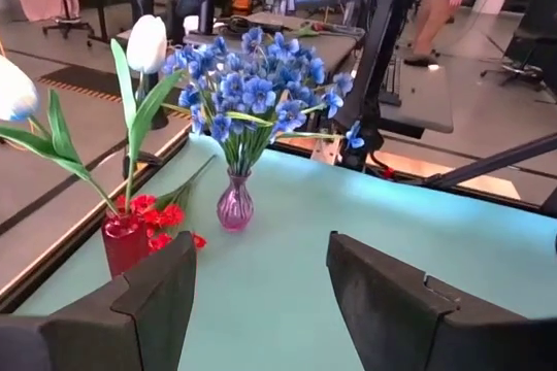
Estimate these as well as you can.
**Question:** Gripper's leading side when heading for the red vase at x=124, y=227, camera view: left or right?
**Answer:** Left.

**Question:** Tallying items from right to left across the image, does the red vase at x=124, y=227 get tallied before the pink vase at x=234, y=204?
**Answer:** No.

